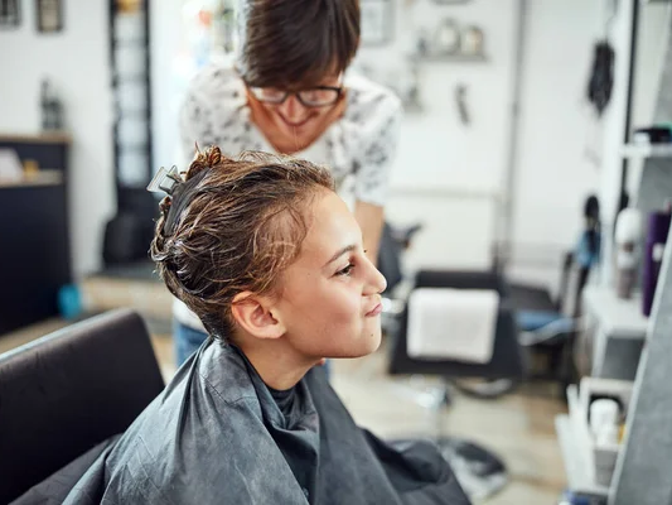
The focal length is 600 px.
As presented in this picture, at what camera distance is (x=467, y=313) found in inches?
88.7

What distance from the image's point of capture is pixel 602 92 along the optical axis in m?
3.38

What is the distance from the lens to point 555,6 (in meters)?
3.71

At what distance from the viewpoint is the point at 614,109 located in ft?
9.30

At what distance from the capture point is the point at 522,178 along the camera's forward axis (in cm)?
395

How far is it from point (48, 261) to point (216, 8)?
2.06 m

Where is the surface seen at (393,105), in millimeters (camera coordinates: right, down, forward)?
(115, -291, 1190)

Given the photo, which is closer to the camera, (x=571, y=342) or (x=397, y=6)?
(x=571, y=342)

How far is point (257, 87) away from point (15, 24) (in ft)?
14.3

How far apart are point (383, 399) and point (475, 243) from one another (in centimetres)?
157

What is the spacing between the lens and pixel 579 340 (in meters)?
3.01

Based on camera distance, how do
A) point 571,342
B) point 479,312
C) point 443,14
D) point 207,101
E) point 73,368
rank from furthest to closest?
point 443,14 > point 571,342 > point 479,312 > point 207,101 > point 73,368

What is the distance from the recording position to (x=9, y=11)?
4.49 metres

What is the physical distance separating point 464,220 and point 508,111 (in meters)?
0.75

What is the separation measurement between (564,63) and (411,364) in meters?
2.48

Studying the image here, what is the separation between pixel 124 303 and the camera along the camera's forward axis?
401 centimetres

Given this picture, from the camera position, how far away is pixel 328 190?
846mm

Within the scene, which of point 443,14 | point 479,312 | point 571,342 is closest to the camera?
point 479,312

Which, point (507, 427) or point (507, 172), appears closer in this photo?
point (507, 427)

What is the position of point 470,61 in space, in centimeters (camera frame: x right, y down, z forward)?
(87, -123, 387)

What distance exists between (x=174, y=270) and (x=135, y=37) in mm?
3963

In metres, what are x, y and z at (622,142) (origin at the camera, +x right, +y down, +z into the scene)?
(0.80, -0.31, 1.68)

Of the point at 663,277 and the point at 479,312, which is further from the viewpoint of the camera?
the point at 479,312
